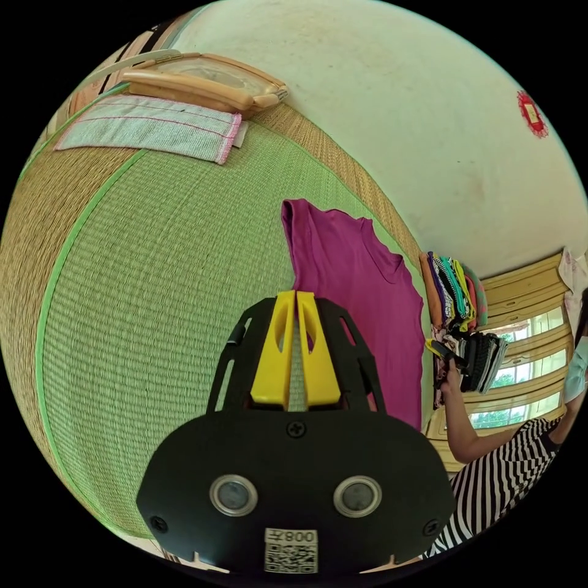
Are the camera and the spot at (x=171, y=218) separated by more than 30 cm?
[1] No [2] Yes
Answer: 1
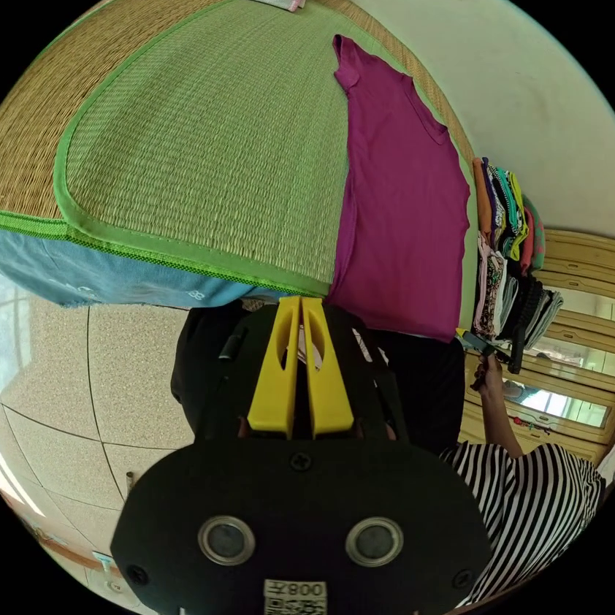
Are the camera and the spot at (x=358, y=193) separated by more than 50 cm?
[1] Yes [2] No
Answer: 2
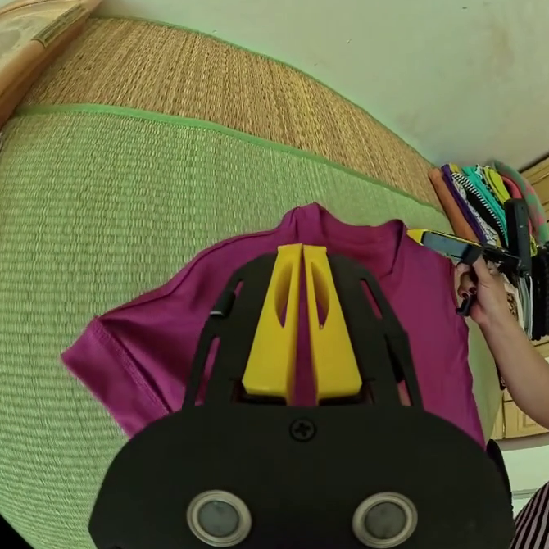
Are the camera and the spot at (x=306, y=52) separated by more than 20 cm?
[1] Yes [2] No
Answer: 1
